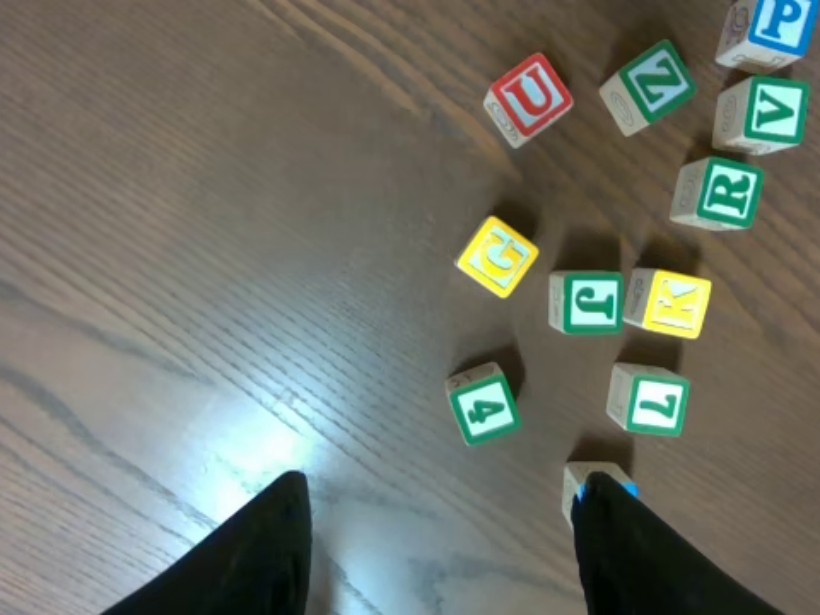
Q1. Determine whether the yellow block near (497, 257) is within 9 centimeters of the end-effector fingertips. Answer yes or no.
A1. no

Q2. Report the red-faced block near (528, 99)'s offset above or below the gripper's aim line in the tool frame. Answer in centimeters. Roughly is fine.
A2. up: 5 centimeters

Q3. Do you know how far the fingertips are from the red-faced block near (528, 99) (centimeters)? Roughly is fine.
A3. 22 centimeters

